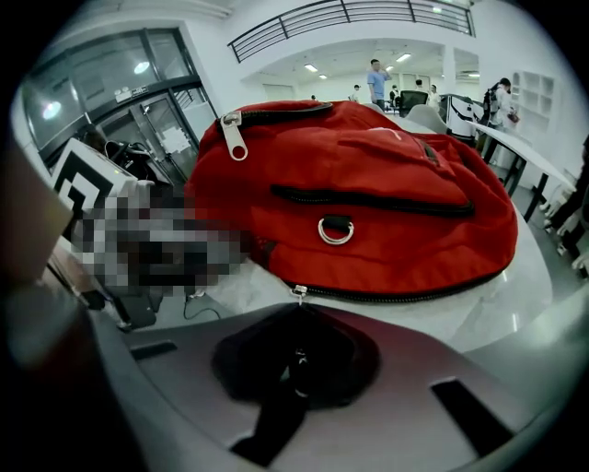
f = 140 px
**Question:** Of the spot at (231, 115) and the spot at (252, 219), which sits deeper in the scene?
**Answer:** spot at (252, 219)

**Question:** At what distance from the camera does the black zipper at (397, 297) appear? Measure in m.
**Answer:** 0.088

